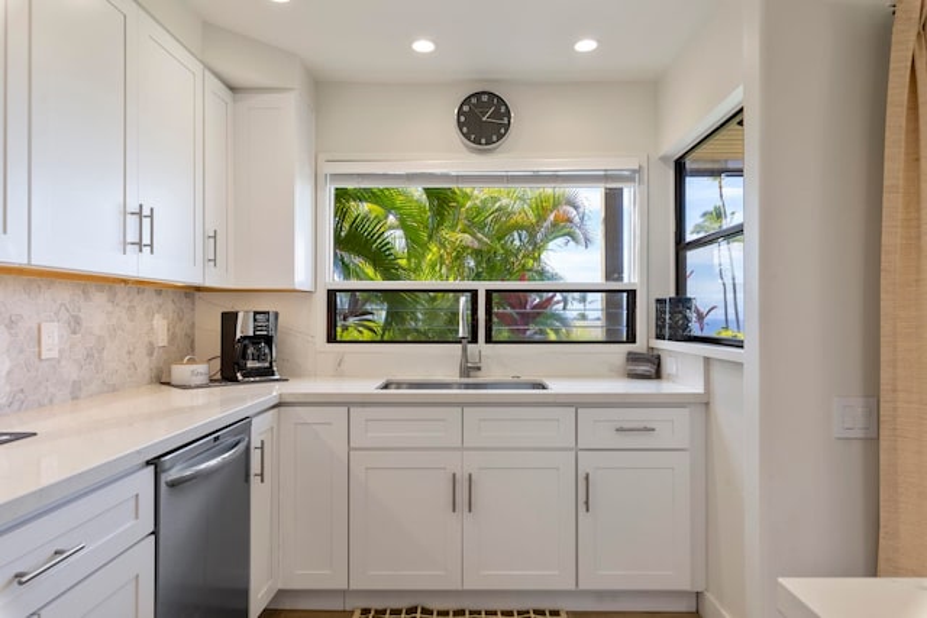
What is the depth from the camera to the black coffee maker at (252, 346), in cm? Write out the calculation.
Edges: (249, 310), (249, 381)
Real size across the line of sight: about 33.1 cm
Size in pixels = 381 - 310 = 71 px
Focal length: about 540 px
Depth = focal length * real size / size in pixels = 540 * 33.1 / 71 = 251.7 cm
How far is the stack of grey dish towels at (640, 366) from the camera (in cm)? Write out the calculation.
Edges: (625, 365), (660, 365)
Real size across the line of sight: about 17.9 cm
Size in pixels = 660 - 625 = 35 px
Depth = focal length * real size / size in pixels = 540 * 17.9 / 35 = 276.2 cm
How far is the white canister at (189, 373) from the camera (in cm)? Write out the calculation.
Edges: (169, 371), (209, 371)
Real size across the line of sight: about 17.2 cm
Size in pixels = 209 - 169 = 40 px
Depth = focal length * real size / size in pixels = 540 * 17.2 / 40 = 232.2 cm
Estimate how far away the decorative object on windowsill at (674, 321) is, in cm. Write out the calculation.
Edges: (674, 296), (674, 341)
Real size across the line of sight: about 21.1 cm
Size in pixels = 341 - 296 = 45 px
Depth = focal length * real size / size in pixels = 540 * 21.1 / 45 = 253.2 cm
